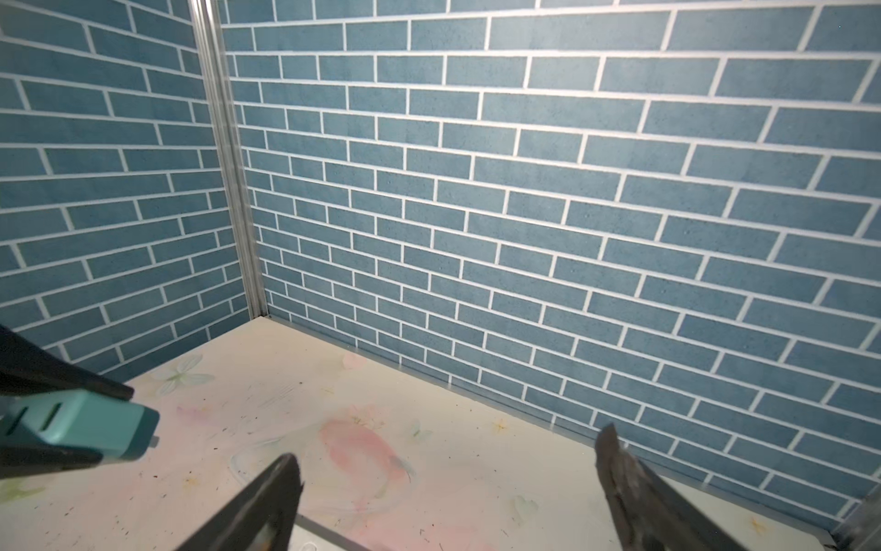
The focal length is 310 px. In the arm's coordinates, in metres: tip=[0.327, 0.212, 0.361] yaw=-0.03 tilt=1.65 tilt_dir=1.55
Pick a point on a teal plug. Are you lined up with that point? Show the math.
Teal plug: at (78, 418)
Spot straight below the gripper: below the image
Gap right in the image ≈ -0.157 m
Gap up in the image ≈ 0.032 m
Image right, in the arm's axes = (cos(yaw), sin(yaw)) = (cos(-0.03), sin(-0.03)) = (1.000, -0.030)
Image up, in the arm's axes = (-sin(yaw), cos(yaw)) = (0.030, 1.000)
Move = gap right × image right + gap up × image up = -0.157 × (1.000, -0.030) + 0.032 × (0.030, 1.000) = (-0.156, 0.037) m
Target = tip + move = (0.327, 0.212) + (-0.156, 0.037) = (0.171, 0.249) m
Length of the move = √((-0.156)² + 0.037²) = 0.160 m
Lined up (within 0.02 m)? 0.160 ≥ 0.02, so no
